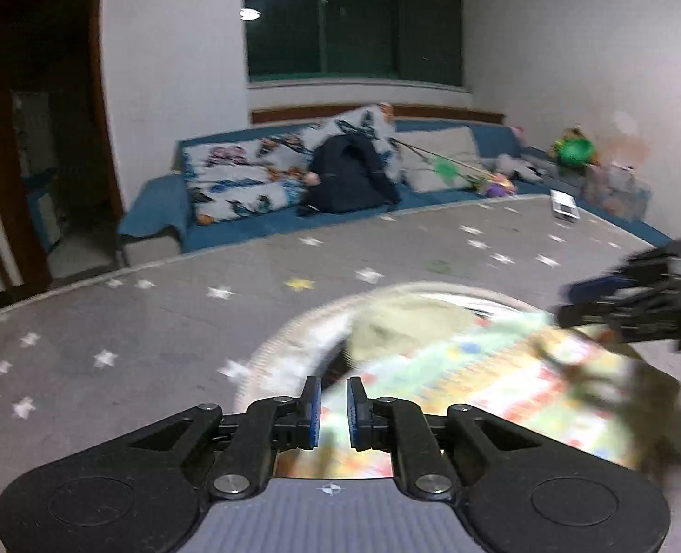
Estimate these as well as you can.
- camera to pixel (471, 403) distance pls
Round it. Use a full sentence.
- Looking through the camera, pixel (471, 403) is about 19 cm away.
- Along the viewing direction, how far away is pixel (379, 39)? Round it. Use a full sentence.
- The distance from the camera to pixel (379, 39) is 231 cm.
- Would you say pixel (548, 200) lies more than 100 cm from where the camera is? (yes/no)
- No.
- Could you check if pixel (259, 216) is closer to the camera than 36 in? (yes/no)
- No.
